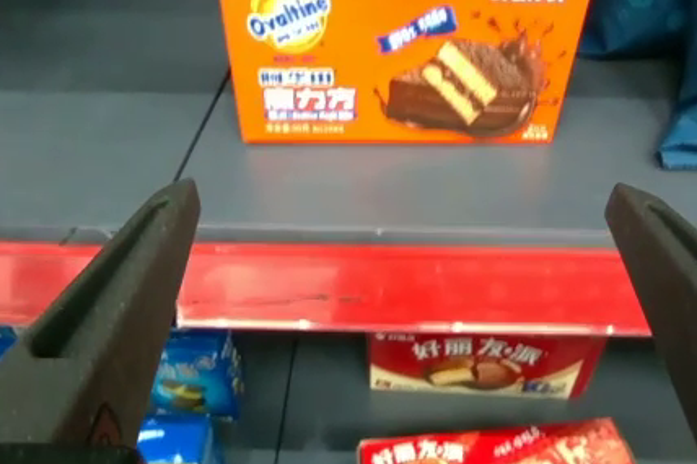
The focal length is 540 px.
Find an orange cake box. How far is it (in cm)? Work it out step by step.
Pixel: (406, 28)
Edges: (227, 35), (578, 35)
Size in the image = 578 - 227 = 351 px
Physical size: about 18.0 cm
Distance from the camera = focal length * physical size / size in the image = 540 * 18.0 / 351 = 27.7 cm
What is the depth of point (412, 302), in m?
0.250
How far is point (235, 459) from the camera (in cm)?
55.8
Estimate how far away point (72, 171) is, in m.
0.286
